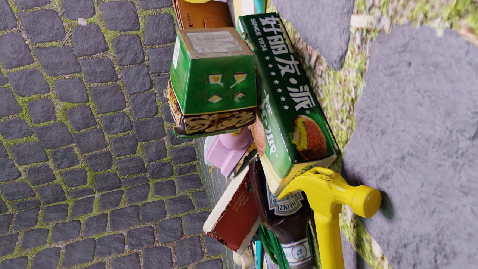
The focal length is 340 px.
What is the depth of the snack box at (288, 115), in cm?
48.1
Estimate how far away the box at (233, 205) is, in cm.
57.8
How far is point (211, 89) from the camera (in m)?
0.396
